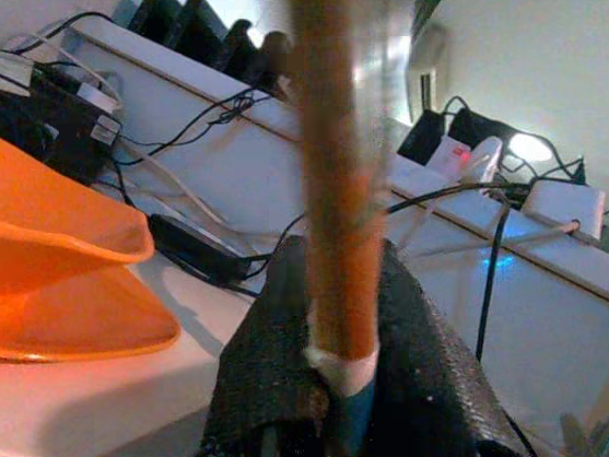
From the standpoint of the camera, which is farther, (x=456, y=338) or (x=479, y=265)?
(x=479, y=265)

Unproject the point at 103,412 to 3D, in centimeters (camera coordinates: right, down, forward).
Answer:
(-9.1, 8.3, 19.7)

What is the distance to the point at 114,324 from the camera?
0.263 meters

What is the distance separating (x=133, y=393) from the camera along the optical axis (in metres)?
0.223

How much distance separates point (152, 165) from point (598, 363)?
1.933ft

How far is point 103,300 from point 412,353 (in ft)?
0.900

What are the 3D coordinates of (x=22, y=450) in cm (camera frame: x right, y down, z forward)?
(-10.0, 7.9, 15.5)

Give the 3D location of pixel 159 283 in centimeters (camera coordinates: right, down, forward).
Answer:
(-13.5, 5.1, 40.6)

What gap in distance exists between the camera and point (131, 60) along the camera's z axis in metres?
0.673

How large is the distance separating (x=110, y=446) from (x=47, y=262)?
0.080m

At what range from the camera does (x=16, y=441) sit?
0.517ft

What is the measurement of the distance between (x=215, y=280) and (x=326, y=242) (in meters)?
0.479

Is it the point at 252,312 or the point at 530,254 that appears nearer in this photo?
the point at 252,312

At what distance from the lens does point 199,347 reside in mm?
326

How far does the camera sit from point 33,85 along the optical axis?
554mm

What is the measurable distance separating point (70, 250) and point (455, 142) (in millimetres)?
504

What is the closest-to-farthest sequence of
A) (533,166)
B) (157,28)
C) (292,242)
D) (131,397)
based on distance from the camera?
(292,242), (131,397), (533,166), (157,28)

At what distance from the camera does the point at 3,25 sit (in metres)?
0.634

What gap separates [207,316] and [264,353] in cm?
35.2

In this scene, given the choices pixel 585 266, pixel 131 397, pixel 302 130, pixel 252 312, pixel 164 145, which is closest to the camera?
pixel 302 130

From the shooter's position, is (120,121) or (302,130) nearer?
(302,130)

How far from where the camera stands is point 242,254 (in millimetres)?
564

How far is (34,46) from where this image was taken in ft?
2.159
